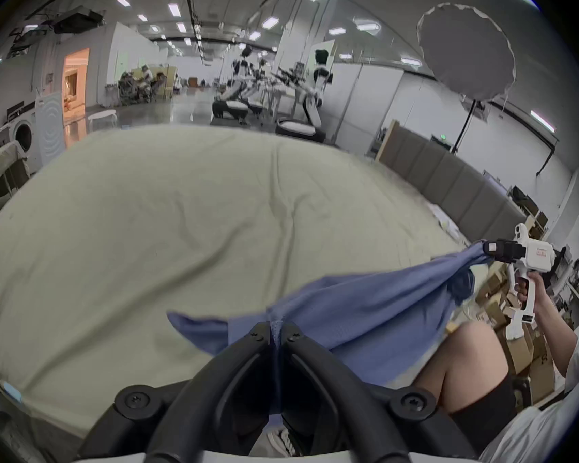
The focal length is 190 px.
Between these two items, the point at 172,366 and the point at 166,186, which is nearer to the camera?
the point at 172,366

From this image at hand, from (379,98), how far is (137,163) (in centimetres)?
333.4

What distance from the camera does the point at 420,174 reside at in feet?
3.46

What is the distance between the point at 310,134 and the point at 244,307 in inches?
107.74

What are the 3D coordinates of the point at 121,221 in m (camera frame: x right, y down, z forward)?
(-0.295, -0.021, 0.255)

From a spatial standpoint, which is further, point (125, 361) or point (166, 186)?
point (166, 186)

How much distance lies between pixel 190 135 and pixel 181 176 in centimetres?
41.6

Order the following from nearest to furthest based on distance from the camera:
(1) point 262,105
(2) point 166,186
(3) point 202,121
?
1. (2) point 166,186
2. (3) point 202,121
3. (1) point 262,105

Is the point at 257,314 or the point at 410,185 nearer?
the point at 257,314

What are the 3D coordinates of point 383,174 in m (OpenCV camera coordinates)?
(0.576, -0.347, 1.065)

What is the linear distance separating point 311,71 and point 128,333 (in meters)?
3.05

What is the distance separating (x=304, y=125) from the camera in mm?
2543

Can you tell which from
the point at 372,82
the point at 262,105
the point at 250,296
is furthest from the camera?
the point at 262,105

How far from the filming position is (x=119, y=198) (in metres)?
0.30

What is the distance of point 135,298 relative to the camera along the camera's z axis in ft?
0.58

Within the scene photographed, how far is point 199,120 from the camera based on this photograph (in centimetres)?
294.6

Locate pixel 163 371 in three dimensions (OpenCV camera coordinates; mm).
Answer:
(-125, 141, 132)

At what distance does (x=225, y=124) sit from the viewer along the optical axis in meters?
2.96

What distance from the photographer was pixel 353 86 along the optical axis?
9.353 ft

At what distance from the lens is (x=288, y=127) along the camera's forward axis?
2473mm

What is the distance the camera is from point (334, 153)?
108.5cm

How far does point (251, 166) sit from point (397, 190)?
29.97 inches

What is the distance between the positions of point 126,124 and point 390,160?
4.16m
